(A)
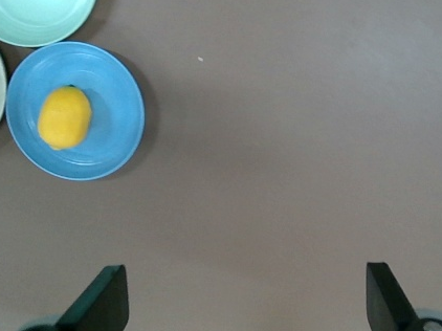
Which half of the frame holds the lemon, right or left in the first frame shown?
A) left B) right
A
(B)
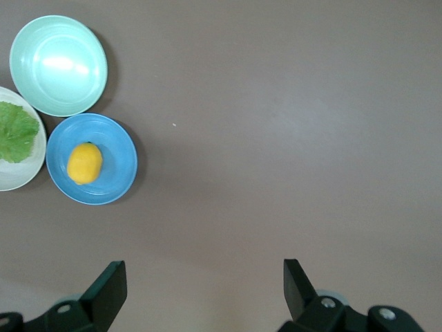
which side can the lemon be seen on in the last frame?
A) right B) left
B
